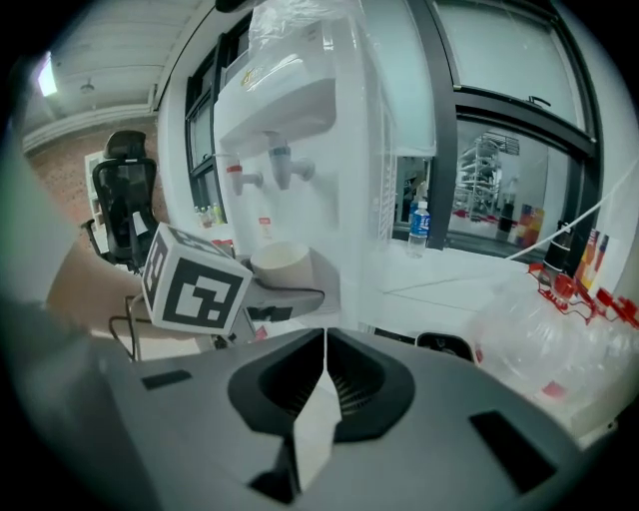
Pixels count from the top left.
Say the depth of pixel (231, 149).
The estimated depth of pixel (231, 149) from the camera is 21.7 cm.
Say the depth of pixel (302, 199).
The estimated depth of pixel (302, 199) from the camera is 20.6 cm.
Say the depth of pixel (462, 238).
The estimated depth of pixel (462, 238) from the camera is 55.7 cm.
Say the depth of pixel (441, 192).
The estimated depth of pixel (441, 192) from the camera is 48.4 cm.
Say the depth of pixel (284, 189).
The estimated depth of pixel (284, 189) from the camera is 16.2 cm.
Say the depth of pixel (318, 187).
The estimated depth of pixel (318, 187) from the camera is 18.5 cm.
